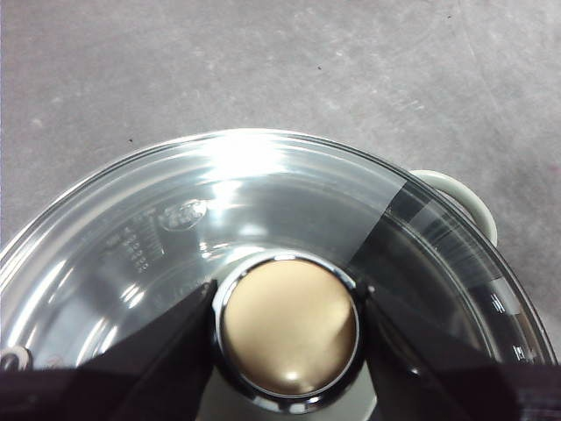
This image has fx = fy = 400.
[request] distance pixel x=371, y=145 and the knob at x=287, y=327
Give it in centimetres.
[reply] Around 33.2 cm.
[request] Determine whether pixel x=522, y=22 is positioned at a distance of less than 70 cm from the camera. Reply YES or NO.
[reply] YES.
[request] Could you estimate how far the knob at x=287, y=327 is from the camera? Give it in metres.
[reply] Around 0.102 m.
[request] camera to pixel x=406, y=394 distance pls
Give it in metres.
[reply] Around 0.087 m.
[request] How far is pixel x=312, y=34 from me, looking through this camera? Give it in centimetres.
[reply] Around 49.0 cm.
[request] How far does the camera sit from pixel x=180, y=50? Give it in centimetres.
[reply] Around 45.1 cm.
